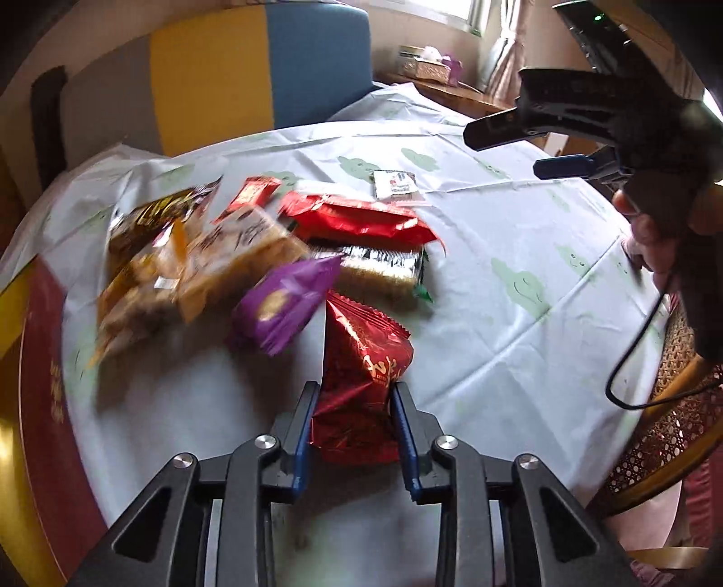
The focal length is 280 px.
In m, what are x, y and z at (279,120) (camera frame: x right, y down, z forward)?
(-0.244, -0.631, 0.715)

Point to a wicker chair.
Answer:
(668, 416)

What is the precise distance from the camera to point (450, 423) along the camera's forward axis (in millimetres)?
128

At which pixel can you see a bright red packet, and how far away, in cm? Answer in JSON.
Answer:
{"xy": [362, 222], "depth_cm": 17.3}

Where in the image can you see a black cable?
(611,377)

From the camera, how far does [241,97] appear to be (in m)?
0.603

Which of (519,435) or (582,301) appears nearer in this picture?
(519,435)

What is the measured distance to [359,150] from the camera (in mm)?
312

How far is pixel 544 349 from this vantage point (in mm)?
160

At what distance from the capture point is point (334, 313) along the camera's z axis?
114mm

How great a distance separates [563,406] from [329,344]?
0.154 metres

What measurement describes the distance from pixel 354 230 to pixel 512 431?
0.501 ft

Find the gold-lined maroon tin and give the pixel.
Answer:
[45,398]

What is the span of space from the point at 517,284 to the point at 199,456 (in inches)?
9.53

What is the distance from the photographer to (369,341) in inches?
4.45

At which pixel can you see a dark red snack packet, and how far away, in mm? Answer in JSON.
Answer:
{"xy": [367, 347], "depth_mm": 109}

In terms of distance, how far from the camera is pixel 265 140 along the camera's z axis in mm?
314

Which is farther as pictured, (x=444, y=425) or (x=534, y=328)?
(x=534, y=328)

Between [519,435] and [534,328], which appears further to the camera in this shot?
[534,328]

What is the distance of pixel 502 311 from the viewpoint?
0.176m

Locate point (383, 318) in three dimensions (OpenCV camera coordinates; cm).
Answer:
(1.3, 0.1, 12.8)

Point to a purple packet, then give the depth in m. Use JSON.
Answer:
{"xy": [284, 307], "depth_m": 0.119}

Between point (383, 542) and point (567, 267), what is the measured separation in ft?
0.929
